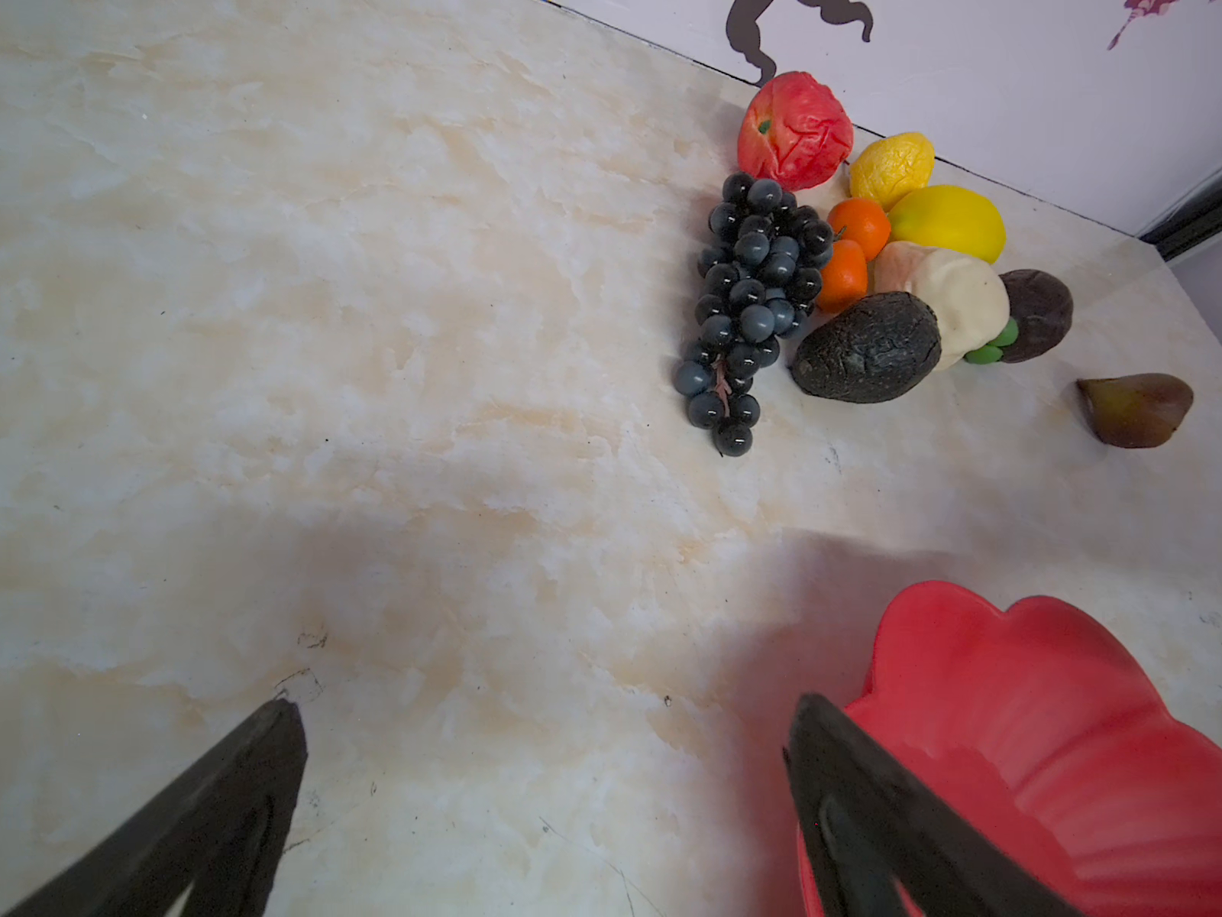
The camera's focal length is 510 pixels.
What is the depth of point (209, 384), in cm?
21.1
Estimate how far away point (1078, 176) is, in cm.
57.2
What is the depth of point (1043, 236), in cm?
51.0
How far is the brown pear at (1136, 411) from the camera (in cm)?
34.9
